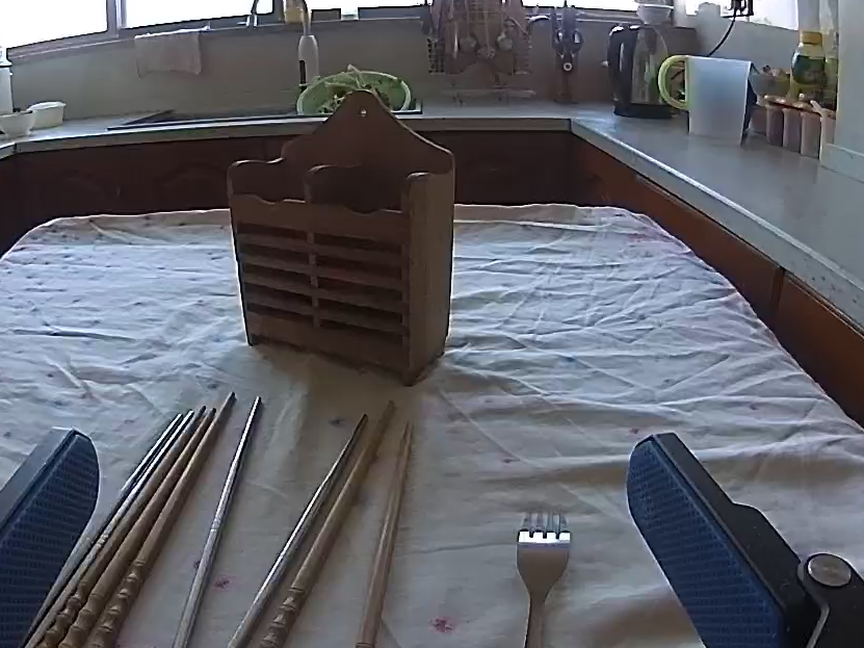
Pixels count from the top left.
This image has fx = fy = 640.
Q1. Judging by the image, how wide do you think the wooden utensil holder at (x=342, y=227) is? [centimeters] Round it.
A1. ~16 cm

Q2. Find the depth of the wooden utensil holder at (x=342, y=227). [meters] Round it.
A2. ~0.41 m

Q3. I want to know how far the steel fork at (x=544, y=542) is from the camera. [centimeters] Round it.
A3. ~26 cm

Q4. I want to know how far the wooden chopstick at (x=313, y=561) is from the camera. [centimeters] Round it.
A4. ~26 cm

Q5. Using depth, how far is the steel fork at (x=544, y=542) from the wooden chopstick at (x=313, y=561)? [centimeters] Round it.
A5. ~10 cm

